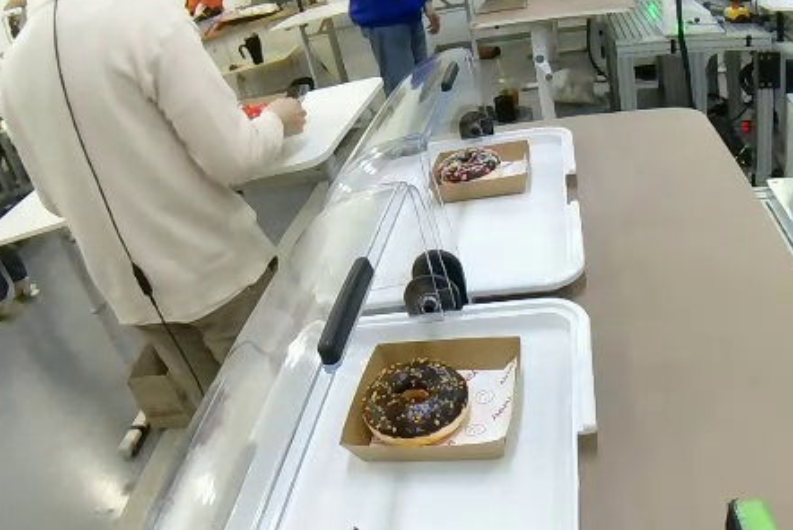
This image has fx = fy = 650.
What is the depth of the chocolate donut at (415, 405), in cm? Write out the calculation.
True size ≈ 8.9 cm
Edge pixels: (365, 402), (467, 402)
Apparent size = 467 - 365 = 102 px
Distance = focal length × true size / apparent size = 650 × 8.9 / 102 = 56.7 cm
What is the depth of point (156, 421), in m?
1.970
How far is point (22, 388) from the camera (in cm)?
232.5
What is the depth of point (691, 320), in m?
0.622
